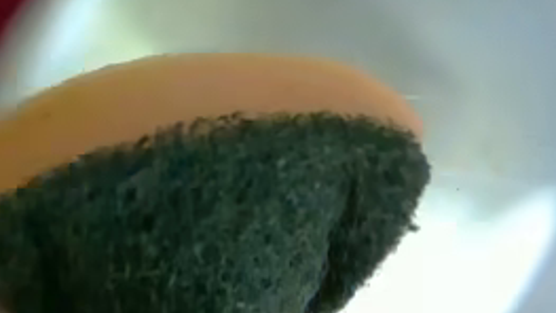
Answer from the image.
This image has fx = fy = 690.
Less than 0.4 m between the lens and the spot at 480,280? yes
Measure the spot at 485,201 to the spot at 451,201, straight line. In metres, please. 0.012
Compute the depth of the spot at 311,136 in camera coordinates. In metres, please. 0.075
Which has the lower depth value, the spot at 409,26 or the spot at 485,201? spot at 409,26
